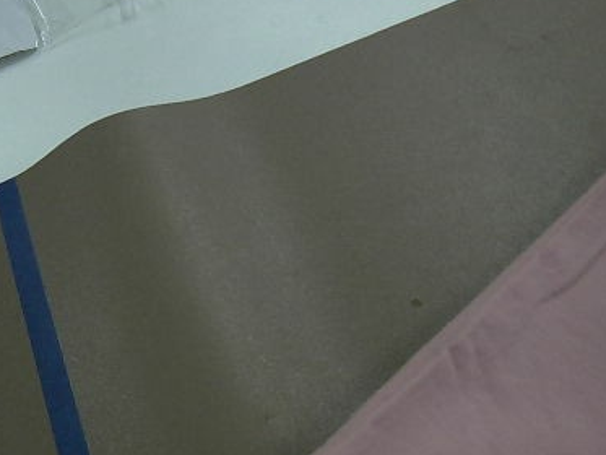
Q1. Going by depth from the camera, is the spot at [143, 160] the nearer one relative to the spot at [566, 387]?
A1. No.

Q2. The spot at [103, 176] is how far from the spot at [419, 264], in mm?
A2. About 125 mm.

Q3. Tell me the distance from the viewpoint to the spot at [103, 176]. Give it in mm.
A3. About 290 mm.

